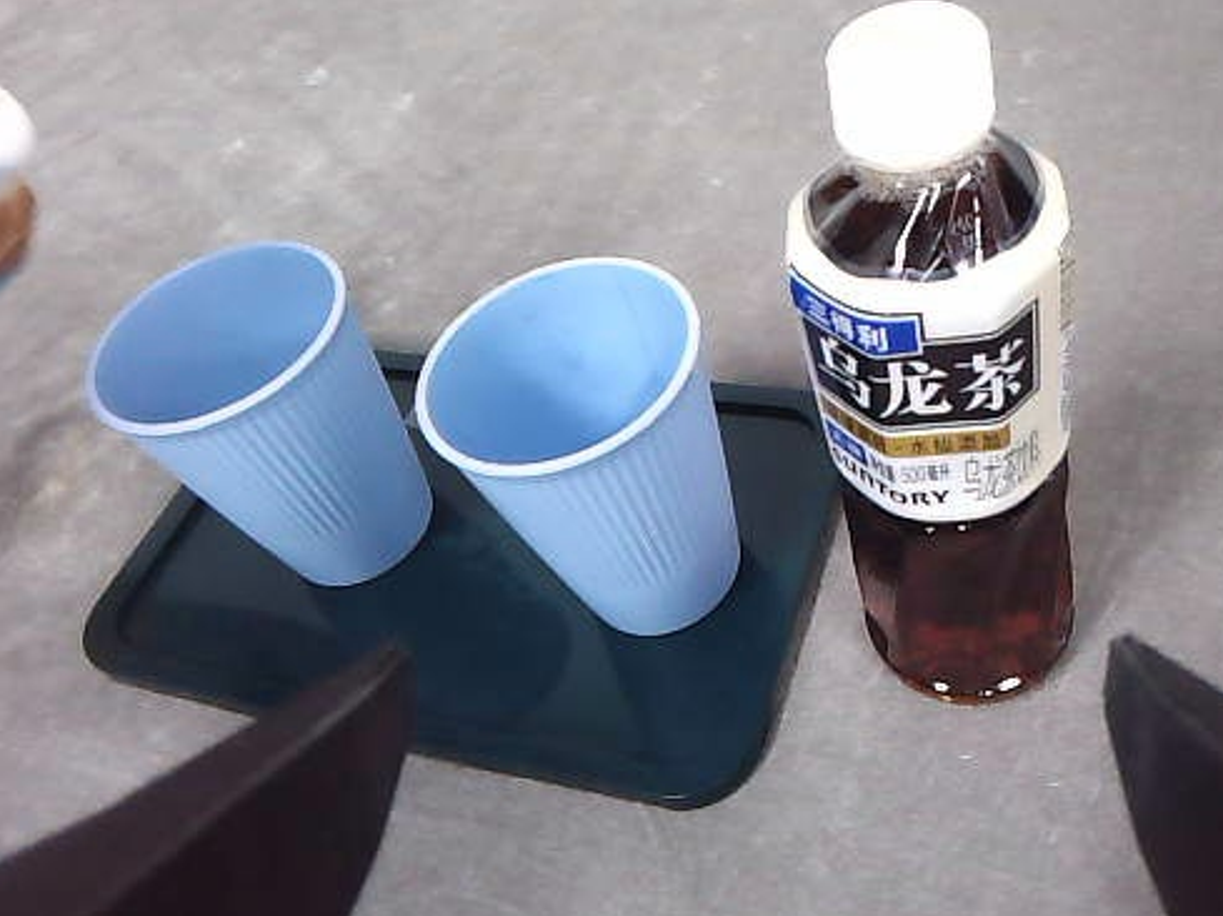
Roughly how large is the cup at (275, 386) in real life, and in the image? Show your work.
Physical size ≈ 12.0 cm
Opposite edges: (151, 289), (431, 508)
Size in pixels = √((431 - 151)² + (508 - 289)²) = 355 px
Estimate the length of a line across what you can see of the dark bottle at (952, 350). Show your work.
Physical size ≈ 5.5 cm
Opposite edges: (809, 352), (1064, 350)
Size in pixels = √((1064 - 809)² + (352 - 350)²) = 255 px
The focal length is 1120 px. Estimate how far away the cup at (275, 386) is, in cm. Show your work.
Depth = focal length · physical size / size in pixels = 1120 · 12.0 / 355 = 37.9 cm
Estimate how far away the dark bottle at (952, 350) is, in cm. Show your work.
Depth = focal length · physical size / size in pixels = 1120 · 5.5 / 255 = 24.2 cm
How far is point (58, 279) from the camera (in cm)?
59.0
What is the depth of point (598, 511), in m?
0.312
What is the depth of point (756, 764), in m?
0.346
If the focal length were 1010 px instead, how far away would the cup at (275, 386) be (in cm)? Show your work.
Depth = focal length · physical size / size in pixels = 1010 · 12.0 / 355 = 34.1 cm
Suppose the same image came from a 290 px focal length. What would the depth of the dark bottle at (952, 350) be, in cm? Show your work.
Depth = focal length · physical size / size in pixels = 290 · 5.5 / 255 = 6.3 cm
